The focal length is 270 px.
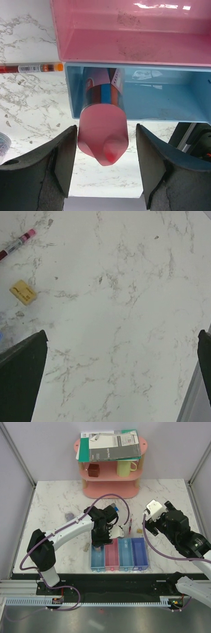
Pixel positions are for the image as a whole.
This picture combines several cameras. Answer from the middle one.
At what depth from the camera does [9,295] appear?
401 millimetres

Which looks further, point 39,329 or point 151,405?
point 151,405

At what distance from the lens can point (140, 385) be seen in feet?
1.61

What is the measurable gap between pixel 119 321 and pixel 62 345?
11.5 centimetres

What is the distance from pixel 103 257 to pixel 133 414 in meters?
0.28

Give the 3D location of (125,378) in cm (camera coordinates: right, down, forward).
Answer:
(3.5, 10.9, 47.7)

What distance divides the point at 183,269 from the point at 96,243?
0.713 ft

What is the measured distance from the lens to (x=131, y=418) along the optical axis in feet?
1.56

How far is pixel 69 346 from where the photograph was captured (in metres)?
0.43

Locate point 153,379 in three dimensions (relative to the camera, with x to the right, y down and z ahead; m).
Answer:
(0.092, 0.118, 0.507)

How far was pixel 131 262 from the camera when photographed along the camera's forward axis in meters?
0.52

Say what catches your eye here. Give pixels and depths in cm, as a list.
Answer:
- tan block [22, 292]: 39.8 cm

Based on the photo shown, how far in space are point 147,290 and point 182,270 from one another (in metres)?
0.12

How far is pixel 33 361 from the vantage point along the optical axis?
0.13 m

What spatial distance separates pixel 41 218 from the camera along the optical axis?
17.27 inches

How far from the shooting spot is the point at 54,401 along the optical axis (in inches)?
16.31

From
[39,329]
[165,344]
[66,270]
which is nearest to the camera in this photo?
[39,329]

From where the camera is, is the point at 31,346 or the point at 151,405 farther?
the point at 151,405
